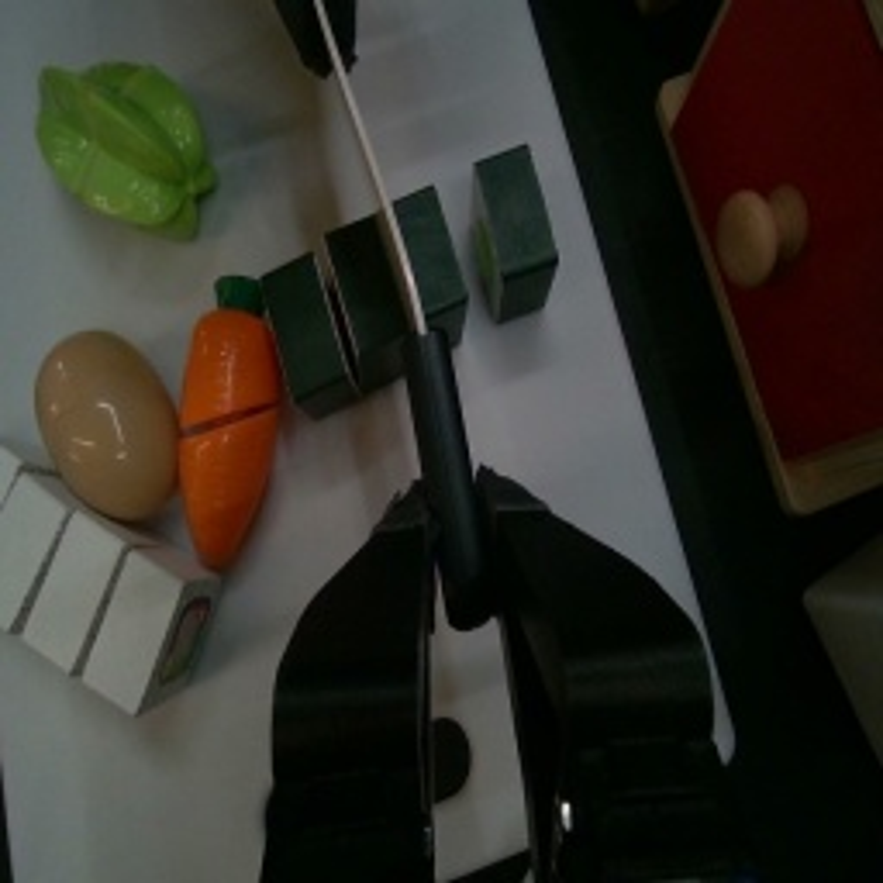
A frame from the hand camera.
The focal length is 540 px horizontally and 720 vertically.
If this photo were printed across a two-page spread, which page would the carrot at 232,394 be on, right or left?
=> left
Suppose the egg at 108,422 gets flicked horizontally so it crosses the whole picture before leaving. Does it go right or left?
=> right
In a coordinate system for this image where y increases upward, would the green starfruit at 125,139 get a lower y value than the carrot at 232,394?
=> no
